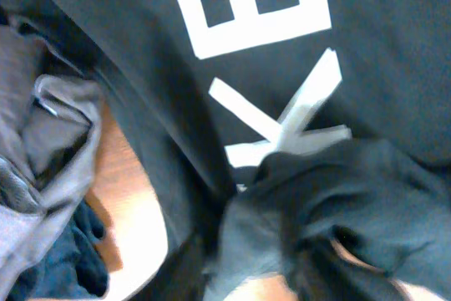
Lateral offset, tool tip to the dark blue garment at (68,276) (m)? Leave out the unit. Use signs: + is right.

-0.151

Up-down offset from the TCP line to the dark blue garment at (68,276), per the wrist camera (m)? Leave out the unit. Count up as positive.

-0.120

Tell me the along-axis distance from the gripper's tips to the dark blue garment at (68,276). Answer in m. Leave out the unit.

0.084

